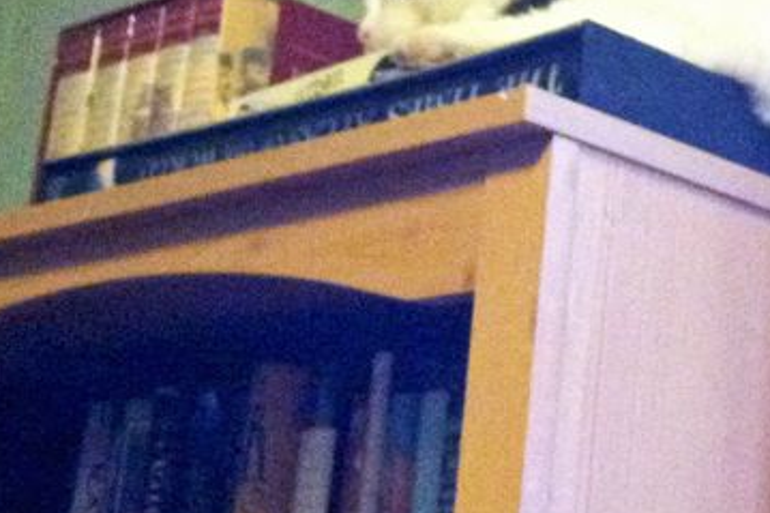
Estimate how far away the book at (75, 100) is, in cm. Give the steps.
Opposite edges: (83, 31), (59, 158)
True size: about 11.1 cm
Size in pixels = sqrt((83 - 59)^2 + (158 - 31)^2) = 129 px
Focal length: about 1640 px
Depth = focal length * true size / size in pixels = 1640 * 11.1 / 129 = 141.1 cm
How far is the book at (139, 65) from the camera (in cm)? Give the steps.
Opposite edges: (150, 10), (134, 141)
True size: about 10.7 cm
Size in pixels = sqrt((150 - 134)^2 + (141 - 10)^2) = 132 px
Depth = focal length * true size / size in pixels = 1640 * 10.7 / 132 = 132.9 cm
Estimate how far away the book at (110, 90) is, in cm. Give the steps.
Opposite edges: (120, 17), (99, 150)
True size: about 11.2 cm
Size in pixels = sqrt((120 - 99)^2 + (150 - 17)^2) = 135 px
Depth = focal length * true size / size in pixels = 1640 * 11.2 / 135 = 136.1 cm
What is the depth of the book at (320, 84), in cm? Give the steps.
Opposite edges: (232, 112), (400, 62)
True size: about 11.8 cm
Size in pixels = sqrt((400 - 232)^2 + (112 - 62)^2) = 175 px
Depth = focal length * true size / size in pixels = 1640 * 11.8 / 175 = 110.6 cm
